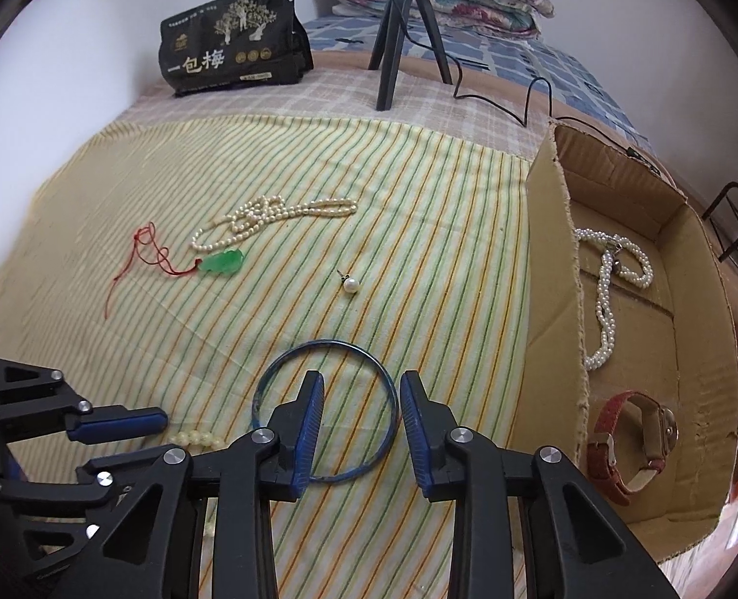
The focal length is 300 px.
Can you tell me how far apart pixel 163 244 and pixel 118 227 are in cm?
7.4

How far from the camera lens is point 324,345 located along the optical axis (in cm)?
14.9

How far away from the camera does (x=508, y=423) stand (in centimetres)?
13.0

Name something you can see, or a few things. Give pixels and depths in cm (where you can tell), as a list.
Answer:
- blue bangle (390, 392)
- black snack bag (232, 47)
- cardboard box (553, 281): 12.4 cm
- pearl strand (604, 300)
- black tripod (393, 42)
- red-strap watch (631, 446)

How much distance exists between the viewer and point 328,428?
130 millimetres

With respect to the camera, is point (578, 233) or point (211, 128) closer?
point (578, 233)

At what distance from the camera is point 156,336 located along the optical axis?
0.485 ft

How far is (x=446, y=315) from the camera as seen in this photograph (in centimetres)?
15.6

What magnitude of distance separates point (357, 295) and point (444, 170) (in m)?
0.13

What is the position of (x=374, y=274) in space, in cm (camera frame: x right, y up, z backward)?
(0.3, 1.4, -16.8)

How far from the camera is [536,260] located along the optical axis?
0.515 ft

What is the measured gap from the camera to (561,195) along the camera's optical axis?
0.12m

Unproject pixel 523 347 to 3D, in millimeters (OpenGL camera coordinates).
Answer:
(85, -26, -148)

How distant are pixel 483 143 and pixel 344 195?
15.0 cm

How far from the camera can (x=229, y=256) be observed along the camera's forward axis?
169 millimetres

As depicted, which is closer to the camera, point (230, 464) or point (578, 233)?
point (230, 464)

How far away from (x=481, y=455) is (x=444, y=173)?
0.651 feet

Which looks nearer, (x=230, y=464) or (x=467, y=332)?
(x=230, y=464)
